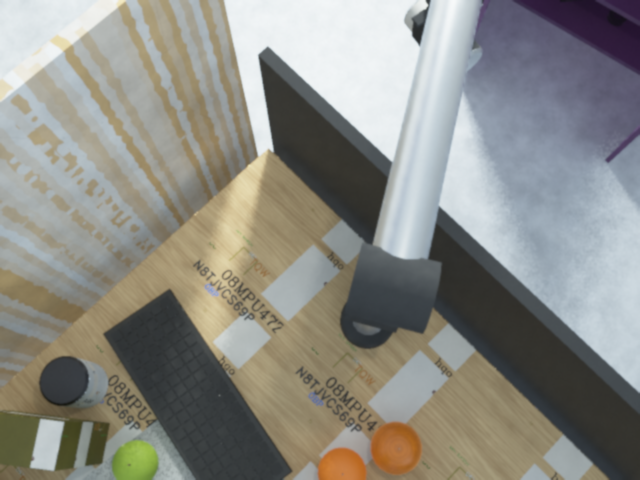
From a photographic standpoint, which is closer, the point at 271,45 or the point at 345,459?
the point at 345,459

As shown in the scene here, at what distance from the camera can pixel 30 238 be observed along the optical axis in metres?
1.002

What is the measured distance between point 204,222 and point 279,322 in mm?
218

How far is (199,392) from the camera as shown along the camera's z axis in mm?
1152

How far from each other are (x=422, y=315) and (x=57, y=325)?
0.887 meters

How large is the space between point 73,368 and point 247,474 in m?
0.312

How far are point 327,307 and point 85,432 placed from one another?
0.422 metres

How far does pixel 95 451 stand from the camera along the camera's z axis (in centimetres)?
109.7

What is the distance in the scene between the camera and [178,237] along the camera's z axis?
1.237 m

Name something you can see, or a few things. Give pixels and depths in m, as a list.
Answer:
- keyboard (193, 395): 1.151 m
- box (50, 441): 0.940 m

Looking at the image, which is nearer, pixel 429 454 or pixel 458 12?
pixel 458 12

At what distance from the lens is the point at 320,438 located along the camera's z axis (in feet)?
3.782

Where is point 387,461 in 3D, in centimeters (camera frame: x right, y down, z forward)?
(10.1, 33.2, 108.0)

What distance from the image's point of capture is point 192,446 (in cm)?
113.4

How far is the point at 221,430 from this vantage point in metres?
1.137

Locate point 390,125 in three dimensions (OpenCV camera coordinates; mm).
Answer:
(209, -339, 2130)

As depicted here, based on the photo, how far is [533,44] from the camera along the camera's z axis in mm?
2198

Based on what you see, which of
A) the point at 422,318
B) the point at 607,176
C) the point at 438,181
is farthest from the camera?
the point at 607,176
